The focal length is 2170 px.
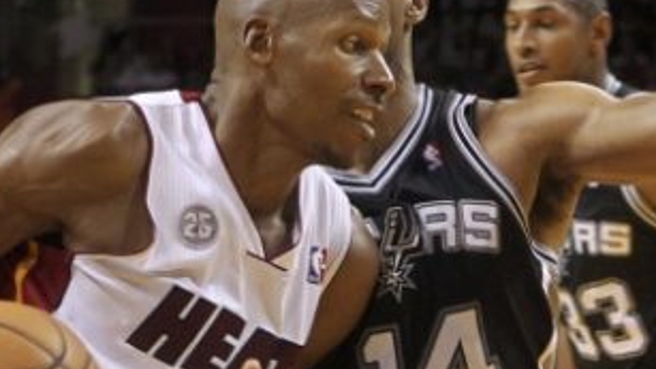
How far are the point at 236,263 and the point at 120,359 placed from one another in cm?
27

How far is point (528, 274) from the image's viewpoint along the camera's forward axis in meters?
4.29

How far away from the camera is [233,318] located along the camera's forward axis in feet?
12.8

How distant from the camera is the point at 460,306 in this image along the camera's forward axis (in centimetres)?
424

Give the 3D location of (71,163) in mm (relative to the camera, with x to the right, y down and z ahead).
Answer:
(-434, -36, 3677)

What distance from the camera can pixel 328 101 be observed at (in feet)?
12.8

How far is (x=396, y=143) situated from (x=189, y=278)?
687 mm

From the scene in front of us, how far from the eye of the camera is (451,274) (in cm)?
423

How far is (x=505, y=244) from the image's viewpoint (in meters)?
4.24

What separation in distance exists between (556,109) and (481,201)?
24cm

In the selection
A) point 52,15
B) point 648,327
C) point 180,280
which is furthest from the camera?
point 52,15

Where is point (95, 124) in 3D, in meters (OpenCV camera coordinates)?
(-0.40, -0.10, 3.74)

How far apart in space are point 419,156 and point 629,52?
14.8m

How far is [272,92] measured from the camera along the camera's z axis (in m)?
3.93

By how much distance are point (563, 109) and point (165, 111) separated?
0.85 meters

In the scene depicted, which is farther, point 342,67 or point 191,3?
point 191,3

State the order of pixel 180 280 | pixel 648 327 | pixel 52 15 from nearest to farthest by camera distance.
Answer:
1. pixel 180 280
2. pixel 648 327
3. pixel 52 15

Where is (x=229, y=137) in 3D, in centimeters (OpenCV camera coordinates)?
(-18, -9, 394)

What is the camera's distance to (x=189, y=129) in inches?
154

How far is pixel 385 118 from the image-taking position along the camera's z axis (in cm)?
438

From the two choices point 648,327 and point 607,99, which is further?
point 648,327

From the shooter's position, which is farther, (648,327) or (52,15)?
(52,15)

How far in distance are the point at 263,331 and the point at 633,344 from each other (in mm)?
1995
